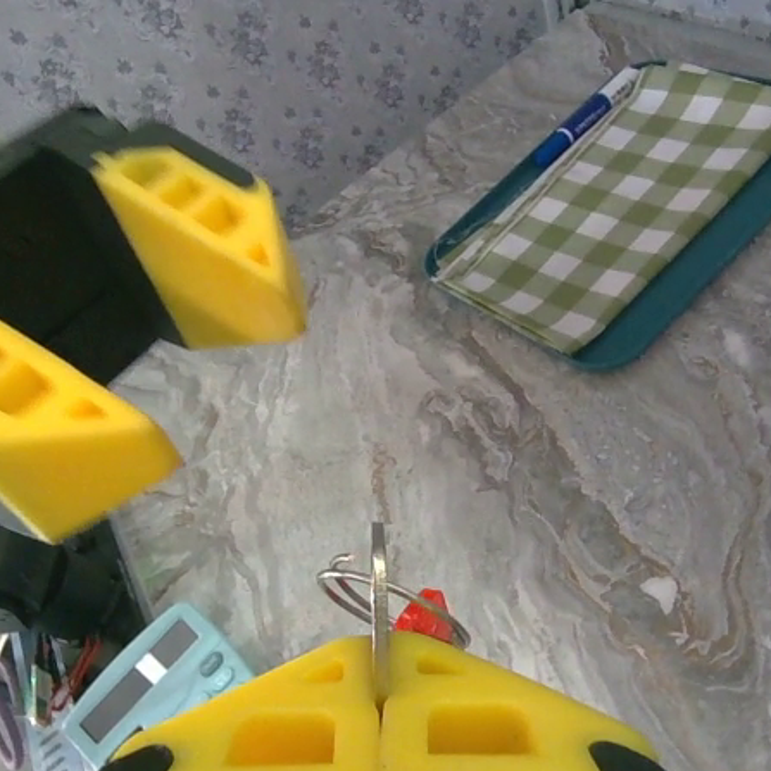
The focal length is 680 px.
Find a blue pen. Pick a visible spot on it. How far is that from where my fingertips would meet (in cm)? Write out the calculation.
Where the fingertips would meet: at (378, 669), depth ≈ 9.3 cm
Blue pen: at (620, 85), depth ≈ 62.0 cm
Ahead = object depth - fingertip depth = 62.0 - 9.3 = 52.7 cm
Right of the fingertips ≈ 23.0 cm
Down from the fingertips ≈ -34.1 cm
Total distance = √(ahead² + right² + down²) = √(52.7² + 23.0² + (-34.1)²) = 66.9 cm
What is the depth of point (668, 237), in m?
0.51
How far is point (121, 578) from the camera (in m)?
0.55
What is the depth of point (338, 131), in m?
0.76
